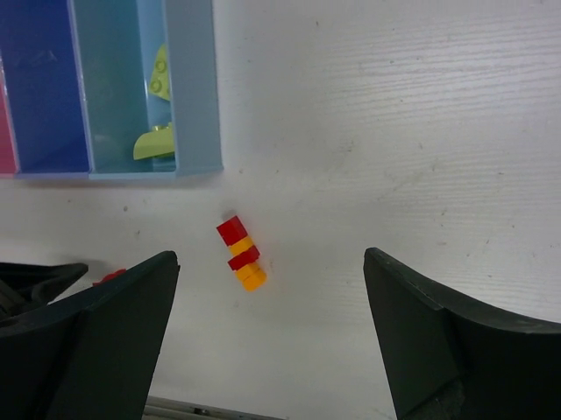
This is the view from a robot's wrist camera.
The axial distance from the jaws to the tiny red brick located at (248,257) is 0.079 metres.
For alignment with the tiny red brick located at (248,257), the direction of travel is left.
